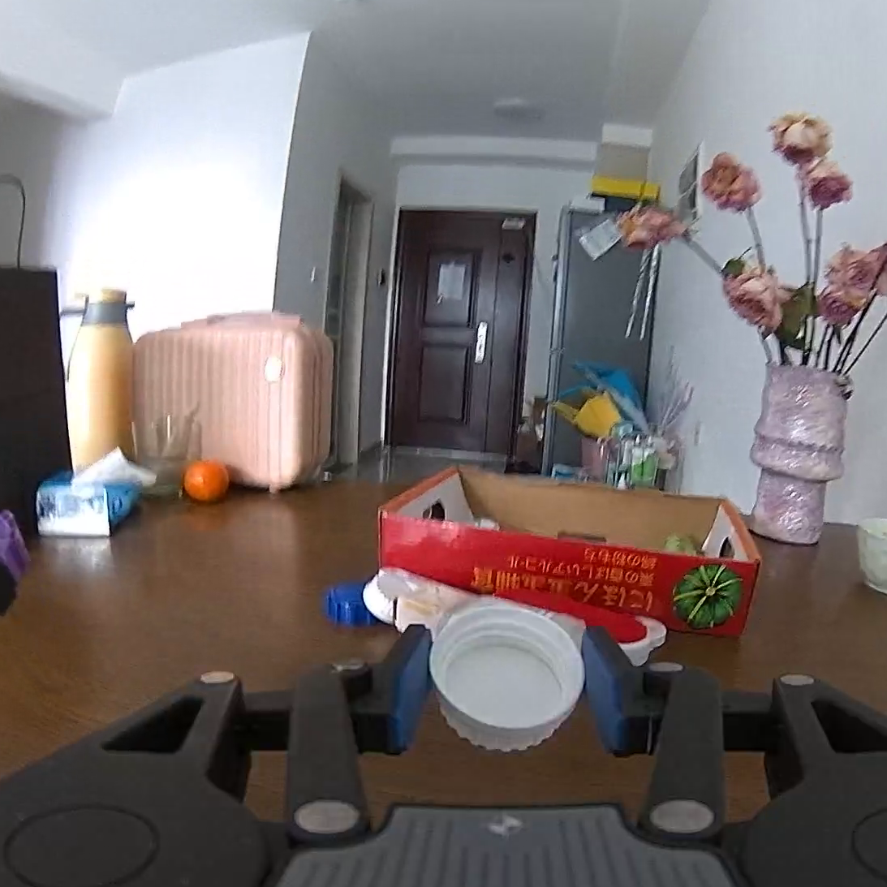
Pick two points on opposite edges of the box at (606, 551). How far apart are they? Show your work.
Real span: about 31.9 cm
Endpoints: (380, 520), (758, 572)
Span in the image = sqrt((758 - 380)^2 + (572 - 520)^2) = 382 px
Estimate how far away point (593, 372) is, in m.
2.964
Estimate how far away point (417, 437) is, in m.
5.181
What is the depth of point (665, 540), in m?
0.687
